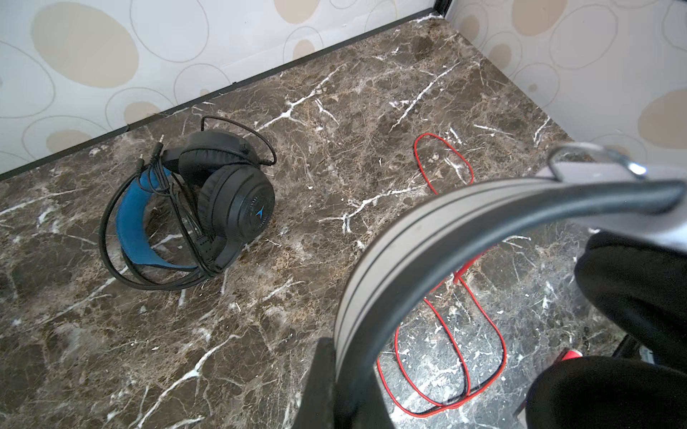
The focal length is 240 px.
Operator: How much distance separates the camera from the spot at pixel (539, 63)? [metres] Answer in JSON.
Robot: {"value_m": 0.558}
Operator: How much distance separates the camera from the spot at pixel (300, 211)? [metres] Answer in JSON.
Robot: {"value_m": 0.385}
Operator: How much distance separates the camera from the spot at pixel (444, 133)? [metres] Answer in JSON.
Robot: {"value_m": 0.477}
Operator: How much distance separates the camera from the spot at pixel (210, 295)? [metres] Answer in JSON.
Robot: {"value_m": 0.328}
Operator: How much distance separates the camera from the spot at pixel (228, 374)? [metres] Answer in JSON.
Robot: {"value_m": 0.298}
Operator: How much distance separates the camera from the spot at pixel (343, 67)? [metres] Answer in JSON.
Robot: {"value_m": 0.509}
